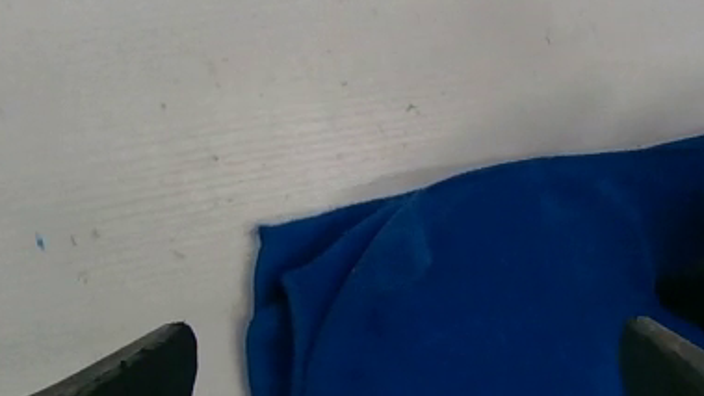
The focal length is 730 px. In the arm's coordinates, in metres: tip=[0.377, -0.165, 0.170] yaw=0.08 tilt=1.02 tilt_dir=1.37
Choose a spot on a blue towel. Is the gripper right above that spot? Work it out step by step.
Blue towel: pixel (433, 333)
Spot straight below the gripper: (261, 312)
Gap right in the picture ≈ 0.073 m
Gap up in the picture ≈ -0.009 m
Picture right, in the arm's axes = (cos(yaw), sin(yaw)) = (cos(0.08), sin(0.08)) = (0.997, 0.080)
Picture up, in the arm's axes = (-sin(yaw), cos(yaw)) = (-0.080, 0.997)
Move = gap right * picture right + gap up * picture up = 0.073 * (0.997, 0.080) + (-0.009) * (-0.080, 0.997) = (0.074, -0.003) m
Goal = tip + move = (0.377, -0.165) + (0.074, -0.003) = (0.451, -0.168) m
Length of the move = sqrt(0.074^2 + (-0.003)^2) = 0.074 m
Lined up (within 0.02 m)? 0.074 >= 0.02, so no
